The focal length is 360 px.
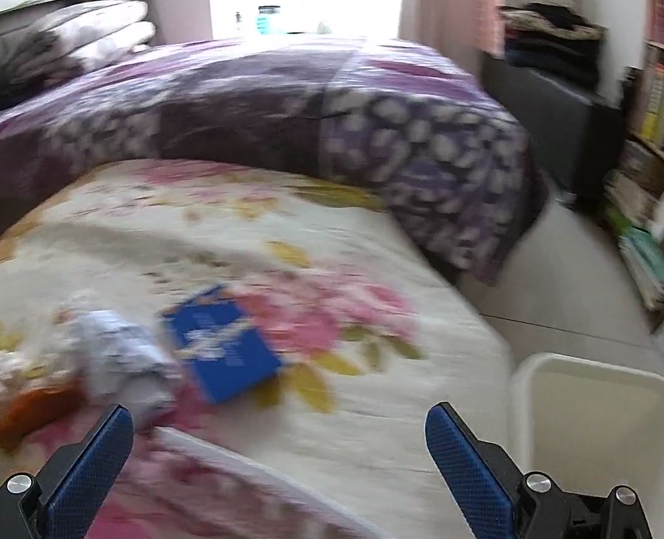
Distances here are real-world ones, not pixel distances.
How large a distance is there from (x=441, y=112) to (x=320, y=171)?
7.32 inches

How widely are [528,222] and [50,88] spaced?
5.640ft

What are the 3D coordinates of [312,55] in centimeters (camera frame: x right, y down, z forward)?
(-2.8, -48.2, 71.3)

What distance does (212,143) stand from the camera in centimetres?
48.0

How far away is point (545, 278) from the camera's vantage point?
749 millimetres

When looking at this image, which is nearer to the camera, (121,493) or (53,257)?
(121,493)

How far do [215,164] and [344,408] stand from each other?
1.268 ft

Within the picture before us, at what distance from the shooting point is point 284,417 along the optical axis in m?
0.206

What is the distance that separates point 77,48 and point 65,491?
72.23 inches

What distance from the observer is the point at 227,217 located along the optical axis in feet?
1.164

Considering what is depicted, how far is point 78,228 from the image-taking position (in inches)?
13.30

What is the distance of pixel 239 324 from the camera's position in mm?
236

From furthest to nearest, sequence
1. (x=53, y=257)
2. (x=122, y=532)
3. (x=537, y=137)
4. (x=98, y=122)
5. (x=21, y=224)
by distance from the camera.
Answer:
(x=537, y=137) > (x=98, y=122) > (x=21, y=224) > (x=53, y=257) > (x=122, y=532)

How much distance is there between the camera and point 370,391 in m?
0.223

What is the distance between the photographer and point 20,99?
0.977 meters

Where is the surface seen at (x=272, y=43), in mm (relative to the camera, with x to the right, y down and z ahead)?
(-177, -798, 1077)

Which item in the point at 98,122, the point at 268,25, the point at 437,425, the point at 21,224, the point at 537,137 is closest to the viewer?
the point at 437,425

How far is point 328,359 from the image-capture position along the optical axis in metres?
0.241

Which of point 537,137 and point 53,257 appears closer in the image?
point 53,257

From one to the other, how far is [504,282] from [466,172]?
383 mm

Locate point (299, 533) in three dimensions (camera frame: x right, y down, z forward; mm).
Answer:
(-13, 137, 152)

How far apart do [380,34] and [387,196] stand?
220.1 cm

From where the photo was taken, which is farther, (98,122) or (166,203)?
(98,122)
